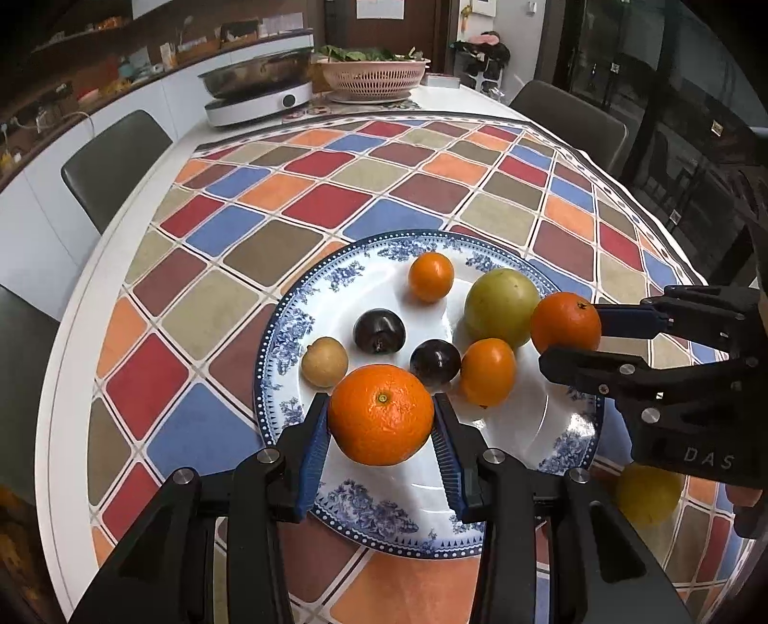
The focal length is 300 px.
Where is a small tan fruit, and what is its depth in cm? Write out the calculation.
Position in the image: (323, 362)
Edges: (306, 382), (341, 344)
Span in the image = √((341 - 306)² + (382 - 344)²) = 52 px
True span ≈ 2.8 cm
Distance = focal length × true span / span in the image = 300 × 2.8 / 52 = 16.2 cm
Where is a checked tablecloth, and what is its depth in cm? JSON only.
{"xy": [326, 202], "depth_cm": 27.0}
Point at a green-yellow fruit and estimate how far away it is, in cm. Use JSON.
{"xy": [501, 306], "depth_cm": 15.3}
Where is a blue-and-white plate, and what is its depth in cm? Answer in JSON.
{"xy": [370, 516], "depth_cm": 11.9}
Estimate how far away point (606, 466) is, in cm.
13.2
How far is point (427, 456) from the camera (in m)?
0.14
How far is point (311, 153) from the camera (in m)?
0.34
